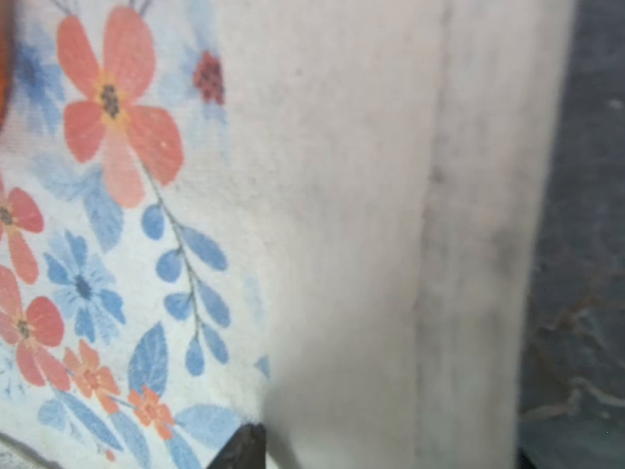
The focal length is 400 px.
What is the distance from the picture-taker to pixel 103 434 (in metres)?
0.161

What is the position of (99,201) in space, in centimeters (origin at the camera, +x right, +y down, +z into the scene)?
(-5.1, -0.8, 10.8)

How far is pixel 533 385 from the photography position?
0.265ft

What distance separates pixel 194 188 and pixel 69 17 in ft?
0.133

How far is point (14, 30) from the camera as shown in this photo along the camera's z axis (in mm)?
99

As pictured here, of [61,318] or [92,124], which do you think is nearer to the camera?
[92,124]

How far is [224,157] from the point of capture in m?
0.077

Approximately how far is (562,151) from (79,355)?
153 millimetres

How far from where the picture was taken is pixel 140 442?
0.485 ft

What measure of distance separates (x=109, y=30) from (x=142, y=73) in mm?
10

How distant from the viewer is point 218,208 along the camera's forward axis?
0.275ft

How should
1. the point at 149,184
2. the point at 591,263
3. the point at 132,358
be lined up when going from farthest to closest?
1. the point at 132,358
2. the point at 149,184
3. the point at 591,263

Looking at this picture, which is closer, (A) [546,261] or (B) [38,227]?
(A) [546,261]

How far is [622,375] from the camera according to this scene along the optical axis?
2.73 inches

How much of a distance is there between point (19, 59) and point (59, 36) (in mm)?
18

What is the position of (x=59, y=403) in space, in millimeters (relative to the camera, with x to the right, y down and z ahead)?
(-94, 60, 172)

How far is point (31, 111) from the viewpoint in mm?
109

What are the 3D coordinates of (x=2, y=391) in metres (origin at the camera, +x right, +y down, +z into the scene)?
(-0.136, 0.065, 0.207)

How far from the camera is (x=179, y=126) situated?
8.1 cm

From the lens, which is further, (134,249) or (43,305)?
(43,305)

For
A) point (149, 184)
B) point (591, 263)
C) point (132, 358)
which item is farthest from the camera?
point (132, 358)
